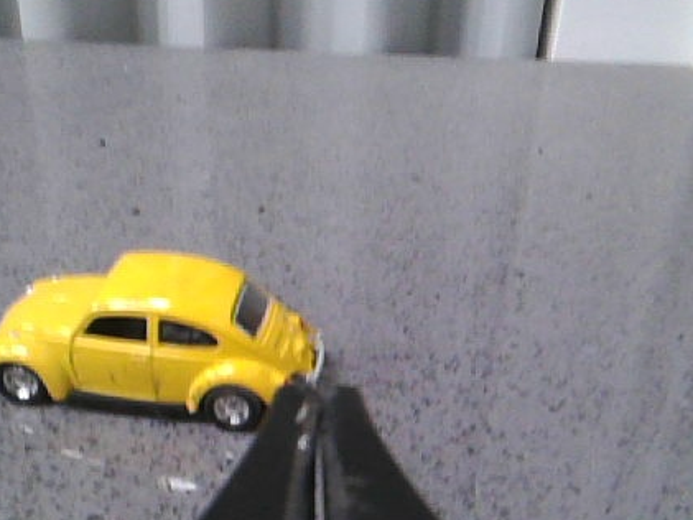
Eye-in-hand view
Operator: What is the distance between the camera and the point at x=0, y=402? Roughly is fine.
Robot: 262 mm.
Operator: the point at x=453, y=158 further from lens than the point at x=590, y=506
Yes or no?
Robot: Yes.
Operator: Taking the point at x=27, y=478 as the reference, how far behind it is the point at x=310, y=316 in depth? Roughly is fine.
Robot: 80 mm.
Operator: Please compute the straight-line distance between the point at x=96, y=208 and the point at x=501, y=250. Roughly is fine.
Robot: 193 mm.
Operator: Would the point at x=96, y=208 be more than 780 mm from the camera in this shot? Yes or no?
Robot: No.
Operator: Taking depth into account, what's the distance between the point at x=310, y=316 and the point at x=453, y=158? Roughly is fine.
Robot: 185 mm.
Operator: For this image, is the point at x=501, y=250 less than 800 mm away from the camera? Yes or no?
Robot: Yes.
